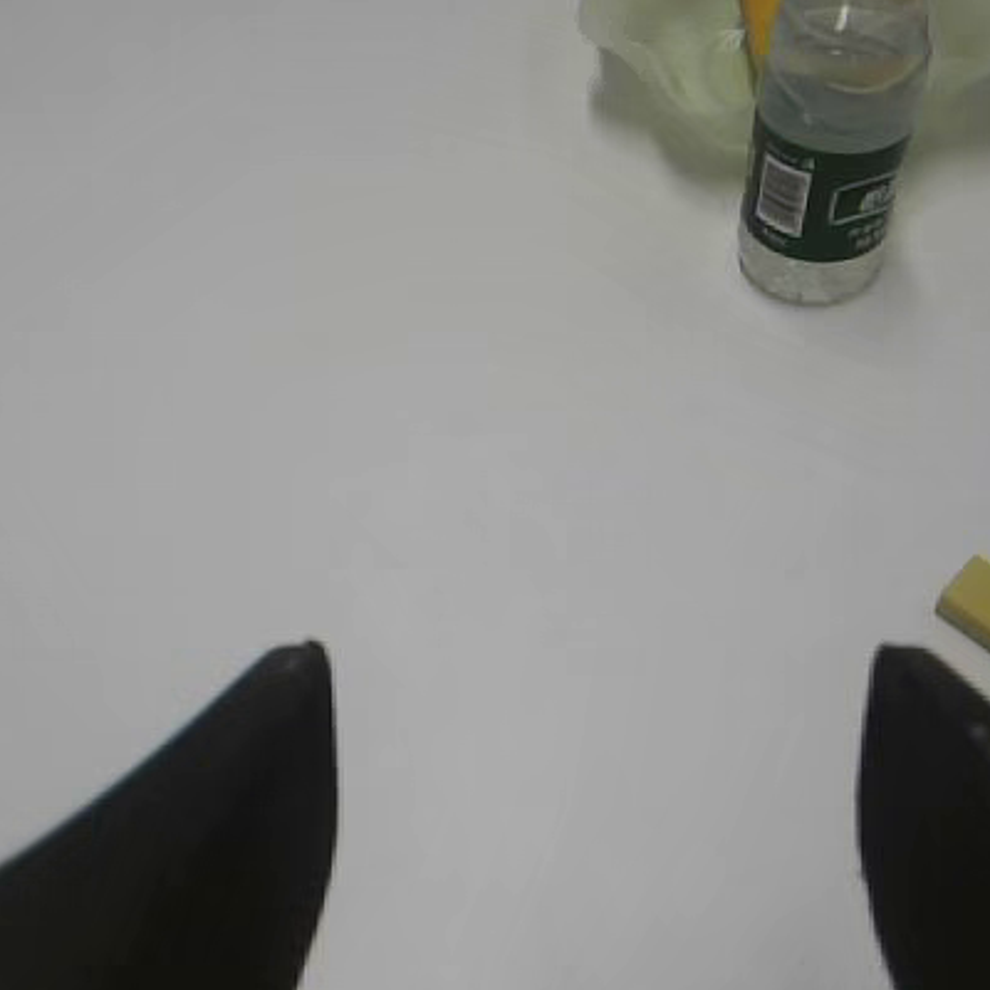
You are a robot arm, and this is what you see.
1. With pixel columns counted from the left edge, is the centre column minus the eraser's column negative or positive?
Negative
2. Counting everything to the gripper's left as seen by the camera, is the eraser one of the things counted?
No
